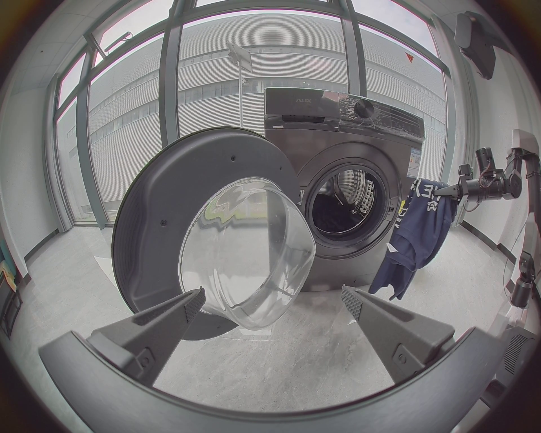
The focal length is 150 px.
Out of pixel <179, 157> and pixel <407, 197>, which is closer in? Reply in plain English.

It looks like pixel <179, 157> is nearer.

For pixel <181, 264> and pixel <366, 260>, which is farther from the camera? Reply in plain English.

Pixel <366, 260>, I'd say.

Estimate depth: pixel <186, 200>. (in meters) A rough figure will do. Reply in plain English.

Close to 0.17 meters.

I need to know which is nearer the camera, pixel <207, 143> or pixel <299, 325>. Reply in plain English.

Pixel <207, 143>, it seems.

